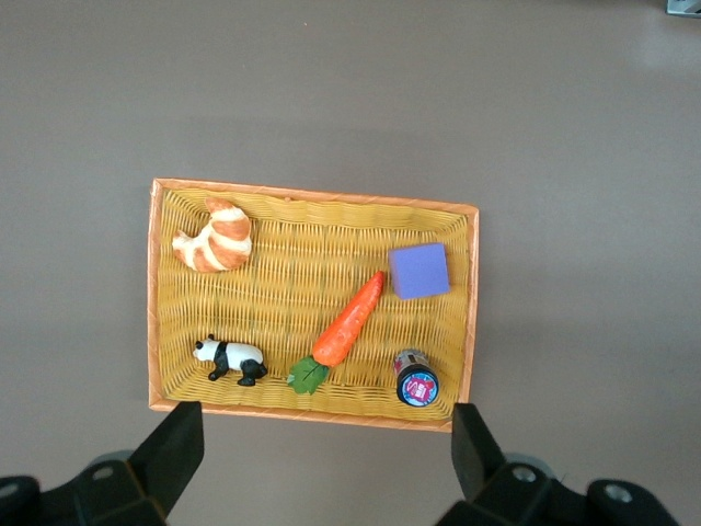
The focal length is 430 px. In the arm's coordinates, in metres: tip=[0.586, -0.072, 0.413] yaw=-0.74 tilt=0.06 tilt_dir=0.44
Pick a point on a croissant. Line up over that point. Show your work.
Croissant: at (220, 247)
Going straight down, the gripper lands at: (340, 303)
Offset right in the image ~ -0.144 m
Offset up in the image ~ 0.078 m
Image right, in the arm's axes = (cos(yaw), sin(yaw)) = (cos(-0.74), sin(-0.74)) = (0.738, -0.674)
Image up, in the arm's axes = (-sin(yaw), cos(yaw)) = (0.674, 0.738)
Move = offset right * image right + offset up * image up = -0.144 * (0.738, -0.674) + 0.078 * (0.674, 0.738) = (-0.054, 0.155) m
New position = tip + move = (0.586, -0.072) + (-0.054, 0.155) = (0.532, 0.083) m
Distance to move = sqrt((-0.054)**2 + 0.155**2) = 0.164 m
Lined up before moving (within 0.02 m)? 0.164 >= 0.02, so no
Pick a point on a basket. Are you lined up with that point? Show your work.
Basket: at (320, 241)
Going straight down, the gripper lands at: (340, 303)
Offset right in the image ~ -0.025 m
Offset up in the image ~ 0.084 m
Image right, in the arm's axes = (cos(yaw), sin(yaw)) = (cos(-0.74), sin(-0.74)) = (0.738, -0.674)
Image up, in the arm's axes = (-sin(yaw), cos(yaw)) = (0.674, 0.738)
Move = offset right * image right + offset up * image up = -0.025 * (0.738, -0.674) + 0.084 * (0.674, 0.738) = (0.038, 0.079) m
New position = tip + move = (0.586, -0.072) + (0.038, 0.079) = (0.624, 0.007) m
Distance to move = sqrt(0.038**2 + 0.079**2) = 0.088 m
Lined up (within 0.02 m)? 0.088 >= 0.02, so no
